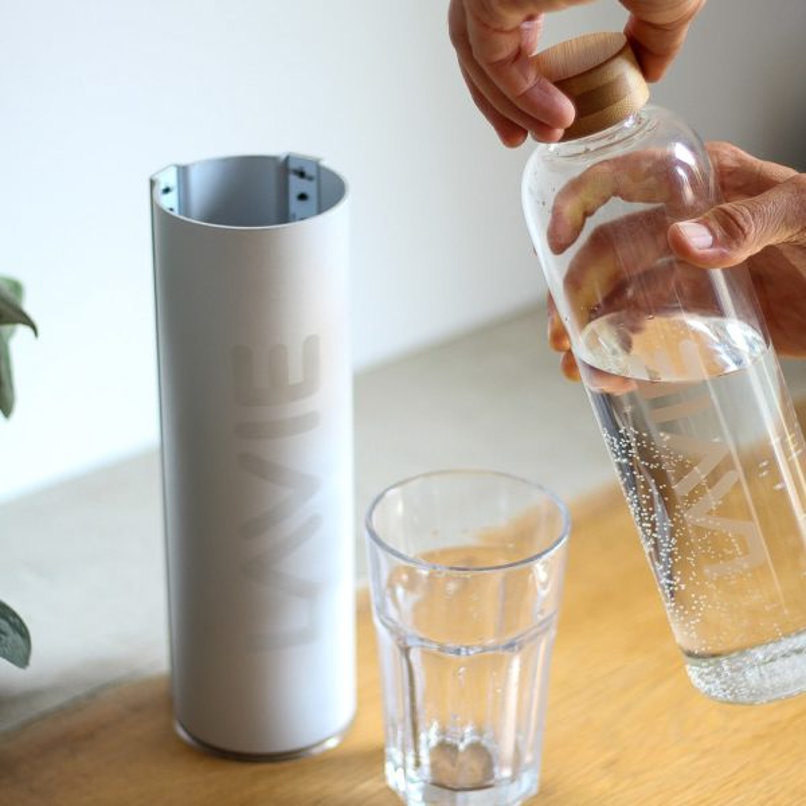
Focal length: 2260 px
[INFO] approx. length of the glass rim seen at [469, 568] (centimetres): 9.3
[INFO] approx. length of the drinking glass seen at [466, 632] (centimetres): 15.6
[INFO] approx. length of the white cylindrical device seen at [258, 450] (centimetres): 27.7
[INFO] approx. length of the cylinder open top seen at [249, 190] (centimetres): 9.1
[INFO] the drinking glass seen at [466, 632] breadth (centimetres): 8.2
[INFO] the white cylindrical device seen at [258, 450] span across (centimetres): 8.5
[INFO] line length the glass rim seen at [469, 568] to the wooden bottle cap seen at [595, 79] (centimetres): 22.5
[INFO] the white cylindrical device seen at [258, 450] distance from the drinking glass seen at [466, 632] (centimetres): 13.3
